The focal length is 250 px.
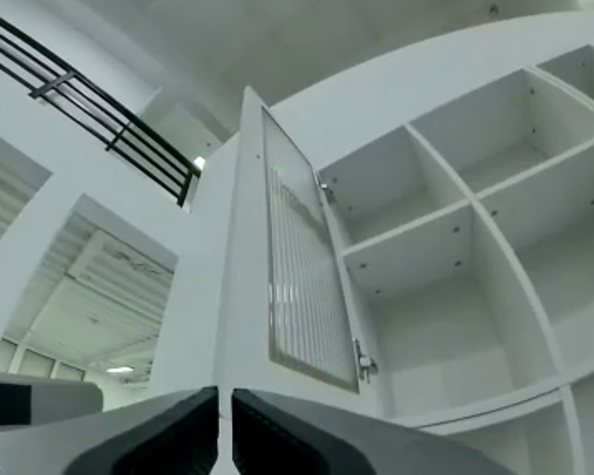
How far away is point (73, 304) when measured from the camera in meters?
2.411

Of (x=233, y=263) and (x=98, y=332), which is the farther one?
(x=98, y=332)

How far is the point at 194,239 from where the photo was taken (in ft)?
5.442

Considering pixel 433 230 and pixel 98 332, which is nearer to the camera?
pixel 433 230

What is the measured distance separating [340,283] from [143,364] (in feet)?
17.460

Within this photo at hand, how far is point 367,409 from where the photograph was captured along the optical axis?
13.10 inches

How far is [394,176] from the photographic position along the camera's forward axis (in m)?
0.791

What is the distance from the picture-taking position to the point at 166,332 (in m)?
1.217

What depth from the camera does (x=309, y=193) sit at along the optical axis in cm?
53.4

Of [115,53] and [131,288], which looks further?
[115,53]

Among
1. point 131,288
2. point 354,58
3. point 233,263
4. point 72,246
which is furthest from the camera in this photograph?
point 354,58

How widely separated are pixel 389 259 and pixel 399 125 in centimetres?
37.7

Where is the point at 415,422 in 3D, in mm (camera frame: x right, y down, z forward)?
(175, 237, 289)

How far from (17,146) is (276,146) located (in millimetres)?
1570

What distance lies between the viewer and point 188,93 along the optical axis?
3.267 meters

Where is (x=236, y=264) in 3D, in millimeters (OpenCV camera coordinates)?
(-49, 22, 201)

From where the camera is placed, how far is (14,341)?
122.08 inches

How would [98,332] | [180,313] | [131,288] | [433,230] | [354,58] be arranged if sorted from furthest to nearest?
[354,58], [98,332], [131,288], [180,313], [433,230]

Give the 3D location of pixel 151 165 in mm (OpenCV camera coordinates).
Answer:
(-1360, -748, 2146)

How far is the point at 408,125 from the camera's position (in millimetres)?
661

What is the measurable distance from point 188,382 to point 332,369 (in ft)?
3.052

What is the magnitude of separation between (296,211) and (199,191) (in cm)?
198.8

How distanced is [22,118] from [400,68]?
2.312m
